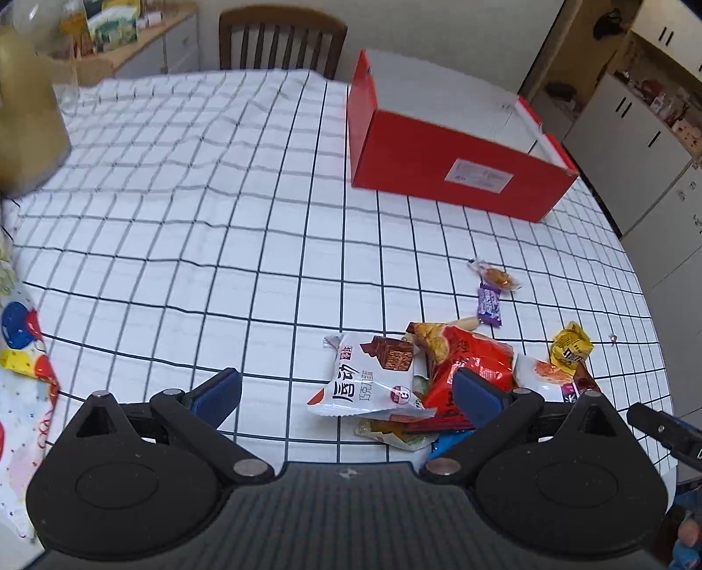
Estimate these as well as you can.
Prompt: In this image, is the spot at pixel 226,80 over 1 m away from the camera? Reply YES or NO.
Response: NO

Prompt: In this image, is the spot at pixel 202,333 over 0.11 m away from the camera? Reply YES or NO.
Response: YES

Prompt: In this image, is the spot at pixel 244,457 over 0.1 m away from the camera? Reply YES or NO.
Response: NO

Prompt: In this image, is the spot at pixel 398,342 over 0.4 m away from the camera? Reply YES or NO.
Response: NO

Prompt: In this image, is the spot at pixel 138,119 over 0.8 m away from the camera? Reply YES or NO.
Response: NO

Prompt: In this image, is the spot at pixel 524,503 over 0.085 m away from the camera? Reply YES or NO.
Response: NO

